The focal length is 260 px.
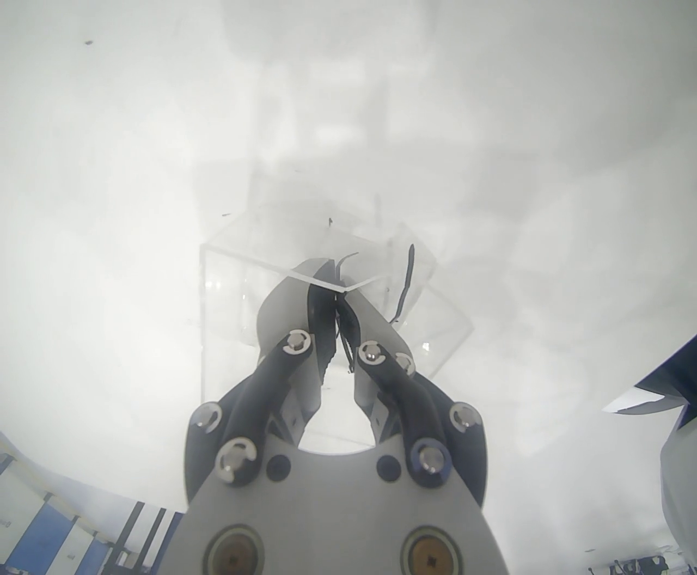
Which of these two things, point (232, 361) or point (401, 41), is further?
point (232, 361)

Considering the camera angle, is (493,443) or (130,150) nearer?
(130,150)

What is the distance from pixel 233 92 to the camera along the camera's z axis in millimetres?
90

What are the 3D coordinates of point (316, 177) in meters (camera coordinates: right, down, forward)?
(-0.009, -0.044, 0.104)

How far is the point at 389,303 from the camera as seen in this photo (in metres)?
0.136

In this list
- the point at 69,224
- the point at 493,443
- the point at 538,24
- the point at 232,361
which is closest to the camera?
the point at 538,24

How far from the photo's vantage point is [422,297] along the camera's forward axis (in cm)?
13.3

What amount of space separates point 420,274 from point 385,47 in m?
0.088

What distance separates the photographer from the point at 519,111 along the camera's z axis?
8.6cm

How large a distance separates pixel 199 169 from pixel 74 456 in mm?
467

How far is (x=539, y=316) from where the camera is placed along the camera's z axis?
0.134 m

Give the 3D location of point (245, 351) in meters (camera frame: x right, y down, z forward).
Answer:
(-0.060, 0.041, 0.167)

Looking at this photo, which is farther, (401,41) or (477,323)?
(477,323)

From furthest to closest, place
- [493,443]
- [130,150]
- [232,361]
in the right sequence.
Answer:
1. [493,443]
2. [232,361]
3. [130,150]

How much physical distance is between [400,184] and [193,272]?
11.2 cm

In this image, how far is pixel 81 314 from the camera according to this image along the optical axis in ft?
0.534

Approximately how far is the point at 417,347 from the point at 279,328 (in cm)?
9.1

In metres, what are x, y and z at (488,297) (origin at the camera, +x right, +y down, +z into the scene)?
(0.076, 0.005, 0.130)

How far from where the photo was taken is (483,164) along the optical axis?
9.6 cm

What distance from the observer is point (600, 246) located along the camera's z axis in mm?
110

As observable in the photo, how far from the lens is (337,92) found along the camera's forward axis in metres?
0.088

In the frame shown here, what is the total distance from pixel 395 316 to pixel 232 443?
100 mm

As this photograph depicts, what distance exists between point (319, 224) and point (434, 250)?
0.053 metres
